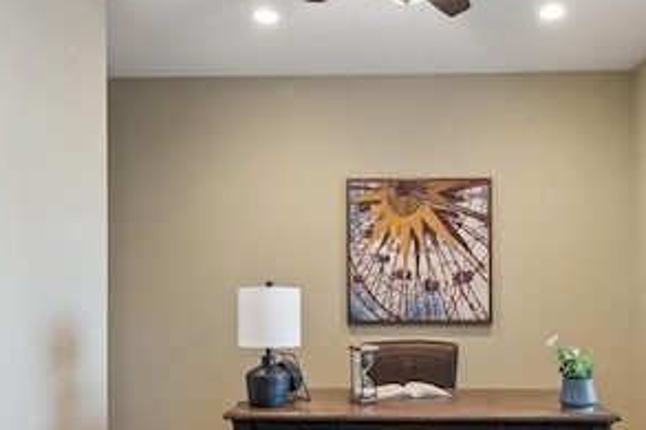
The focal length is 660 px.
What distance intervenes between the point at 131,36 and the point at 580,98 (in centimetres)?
284

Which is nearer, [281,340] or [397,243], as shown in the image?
[281,340]

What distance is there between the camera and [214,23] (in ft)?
12.7

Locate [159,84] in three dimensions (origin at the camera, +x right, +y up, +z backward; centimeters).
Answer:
(-108, 85, -482)

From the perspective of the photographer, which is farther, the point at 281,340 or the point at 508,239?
the point at 508,239

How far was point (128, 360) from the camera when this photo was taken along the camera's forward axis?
4602 millimetres

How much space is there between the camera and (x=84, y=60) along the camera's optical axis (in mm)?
3319

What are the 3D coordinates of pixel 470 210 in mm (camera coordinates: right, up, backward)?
(1008, 20, -4387)

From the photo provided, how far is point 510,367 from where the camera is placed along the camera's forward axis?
4246 millimetres

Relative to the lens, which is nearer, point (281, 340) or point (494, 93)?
point (281, 340)

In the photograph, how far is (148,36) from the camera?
4.09 m

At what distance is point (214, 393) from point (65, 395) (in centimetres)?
166

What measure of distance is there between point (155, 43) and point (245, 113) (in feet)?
2.49

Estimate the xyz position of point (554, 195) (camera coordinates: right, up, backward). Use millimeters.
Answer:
(1579, 129, -4361)

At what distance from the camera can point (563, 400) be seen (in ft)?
8.21

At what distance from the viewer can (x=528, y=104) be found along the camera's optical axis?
14.6 ft

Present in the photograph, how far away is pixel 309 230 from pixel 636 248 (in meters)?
2.20

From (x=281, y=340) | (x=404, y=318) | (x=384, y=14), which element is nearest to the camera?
(x=281, y=340)

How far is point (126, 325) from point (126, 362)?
0.26 metres

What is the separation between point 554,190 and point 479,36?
117 centimetres

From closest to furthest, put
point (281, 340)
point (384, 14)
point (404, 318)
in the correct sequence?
point (281, 340), point (384, 14), point (404, 318)

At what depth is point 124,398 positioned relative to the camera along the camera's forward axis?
4574mm

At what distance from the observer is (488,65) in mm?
4350
